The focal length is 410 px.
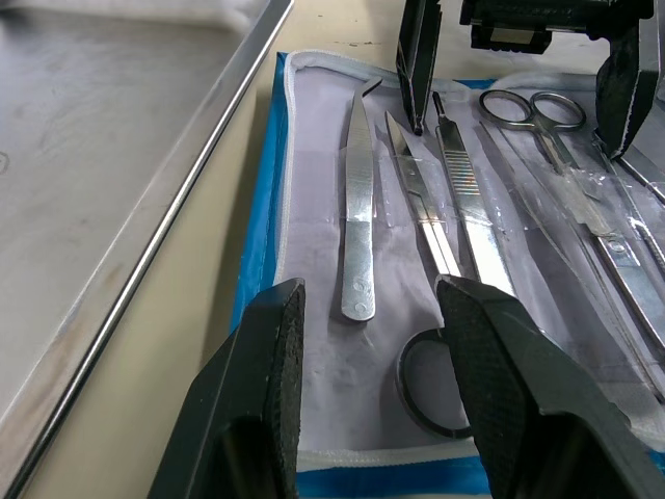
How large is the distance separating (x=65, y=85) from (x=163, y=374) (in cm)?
16.4

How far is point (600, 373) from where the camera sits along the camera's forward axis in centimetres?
9.9

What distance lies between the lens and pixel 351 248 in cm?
11.8

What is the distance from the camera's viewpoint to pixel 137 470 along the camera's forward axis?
0.090 m

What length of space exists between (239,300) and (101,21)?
0.220 meters

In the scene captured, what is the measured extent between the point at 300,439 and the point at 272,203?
6.7 centimetres

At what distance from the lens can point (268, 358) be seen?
0.065m

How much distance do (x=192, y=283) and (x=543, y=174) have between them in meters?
0.124

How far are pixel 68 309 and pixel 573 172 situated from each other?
17.1 cm

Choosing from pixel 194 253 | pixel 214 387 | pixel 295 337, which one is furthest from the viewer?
pixel 194 253

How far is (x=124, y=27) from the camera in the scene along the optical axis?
0.738 ft

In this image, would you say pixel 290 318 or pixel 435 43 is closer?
pixel 290 318

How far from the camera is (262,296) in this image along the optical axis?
0.085 m

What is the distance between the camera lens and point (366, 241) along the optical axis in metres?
0.119

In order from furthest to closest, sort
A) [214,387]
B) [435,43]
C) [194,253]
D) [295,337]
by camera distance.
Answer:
[435,43], [194,253], [295,337], [214,387]

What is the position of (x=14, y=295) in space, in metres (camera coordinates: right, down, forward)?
(-0.095, 0.013, 0.120)

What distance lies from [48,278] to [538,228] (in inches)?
5.95

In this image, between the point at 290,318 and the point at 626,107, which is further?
the point at 626,107

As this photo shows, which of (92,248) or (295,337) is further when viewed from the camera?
(92,248)

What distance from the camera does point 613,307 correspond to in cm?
10.8

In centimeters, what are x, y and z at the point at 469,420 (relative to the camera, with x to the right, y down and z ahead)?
(2.7, 3.4, 8.1)

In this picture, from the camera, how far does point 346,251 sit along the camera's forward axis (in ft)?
0.384

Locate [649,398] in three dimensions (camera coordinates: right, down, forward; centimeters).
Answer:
(7.2, 3.4, 9.2)
